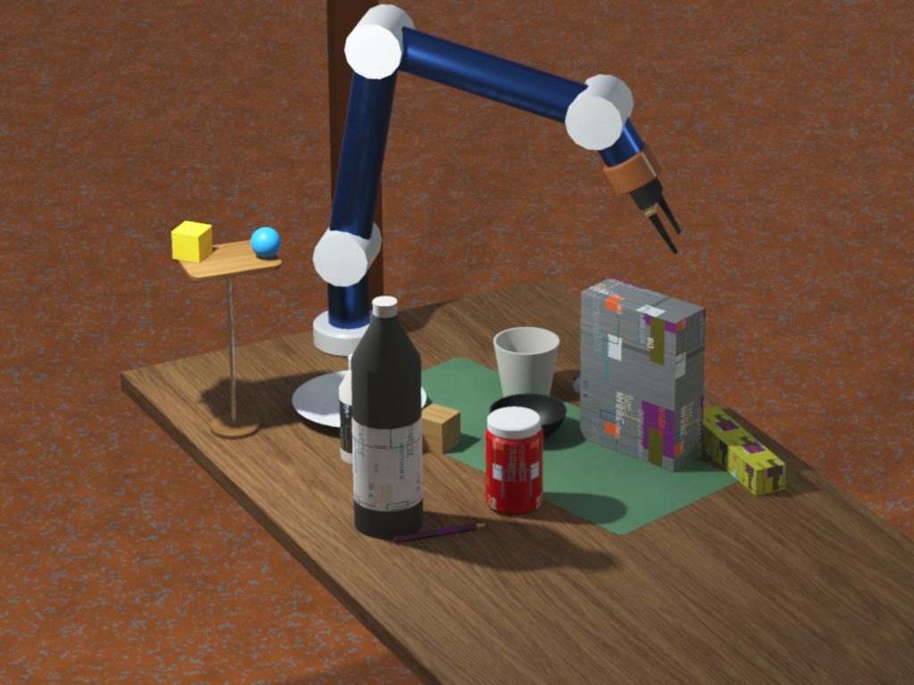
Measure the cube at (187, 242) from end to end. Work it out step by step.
Physical size ≈ 5.2 cm
Endpoints: (172, 242), (211, 242)
Apparent size = 211 − 172 = 39 px
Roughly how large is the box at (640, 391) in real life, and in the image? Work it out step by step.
Physical size ≈ 22.8 cm
Endpoints: (639, 459), (643, 288)
Apparent size = √((643 − 639)² + (459 − 288)²) = 171 px
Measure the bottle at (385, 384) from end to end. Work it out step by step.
Physical size ≈ 31.9 cm
Endpoints: (384, 296), (388, 539)
Apparent size = √((388 − 384)² + (539 − 296)²) = 243 px
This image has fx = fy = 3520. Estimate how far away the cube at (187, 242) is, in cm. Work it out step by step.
Depth = focal length × physical size ÷ apparent size = 3520 × 5.2 ÷ 39 = 469.3 cm
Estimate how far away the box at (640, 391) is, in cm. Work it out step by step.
Depth = focal length × physical size ÷ apparent size = 3520 × 22.8 ÷ 171 = 469.3 cm
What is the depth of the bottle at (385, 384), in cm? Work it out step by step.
Depth = focal length × physical size ÷ apparent size = 3520 × 31.9 ÷ 243 = 462.1 cm
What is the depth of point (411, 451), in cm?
443.0
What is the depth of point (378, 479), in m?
4.434
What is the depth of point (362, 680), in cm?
574.9
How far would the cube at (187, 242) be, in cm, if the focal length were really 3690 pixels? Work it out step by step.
Depth = focal length × physical size ÷ apparent size = 3690 × 5.2 ÷ 39 = 492.0 cm
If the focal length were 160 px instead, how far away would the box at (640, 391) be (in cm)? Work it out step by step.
Depth = focal length × physical size ÷ apparent size = 160 × 22.8 ÷ 171 = 21.3 cm
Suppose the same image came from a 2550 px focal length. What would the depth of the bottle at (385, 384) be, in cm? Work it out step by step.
Depth = focal length × physical size ÷ apparent size = 2550 × 31.9 ÷ 243 = 334.8 cm
